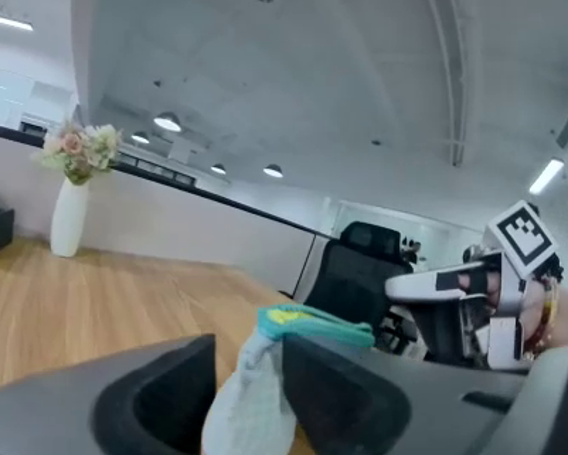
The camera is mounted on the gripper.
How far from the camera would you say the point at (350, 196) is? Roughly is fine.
5.2 meters
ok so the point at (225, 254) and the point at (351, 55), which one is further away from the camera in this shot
the point at (351, 55)
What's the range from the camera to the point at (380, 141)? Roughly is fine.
4.5 meters
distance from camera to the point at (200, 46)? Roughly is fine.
2.7 meters
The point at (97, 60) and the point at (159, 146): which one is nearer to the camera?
the point at (97, 60)
